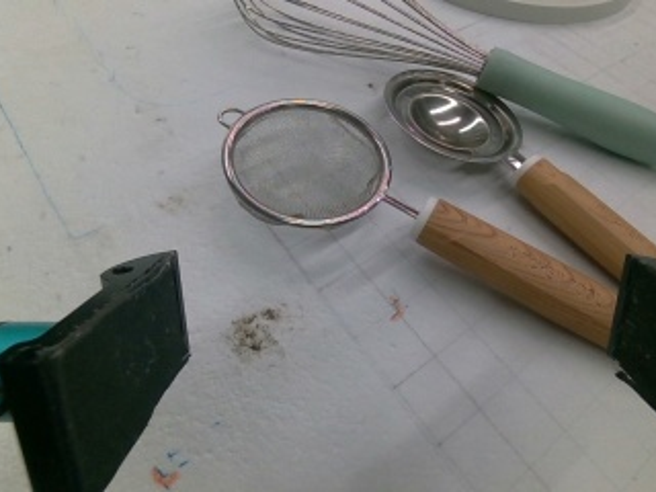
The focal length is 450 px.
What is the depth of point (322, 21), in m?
0.28
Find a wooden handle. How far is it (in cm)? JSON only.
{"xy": [531, 277], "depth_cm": 16.5}
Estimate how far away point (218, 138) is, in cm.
22.0
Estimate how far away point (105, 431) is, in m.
0.07
